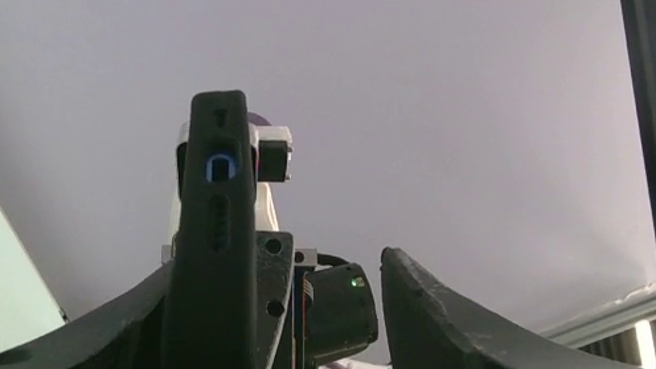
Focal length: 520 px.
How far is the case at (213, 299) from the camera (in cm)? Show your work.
Physical size ≈ 1.6 cm
Edges: (165, 301), (256, 299)
Apparent size = √((256 − 165)² + (301 − 299)²) = 91 px
Distance from the camera = focal length × physical size ÷ apparent size = 520 × 1.6 ÷ 91 = 9.1 cm
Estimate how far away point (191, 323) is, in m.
0.08
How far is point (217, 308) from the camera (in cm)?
8.7
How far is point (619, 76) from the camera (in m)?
0.79
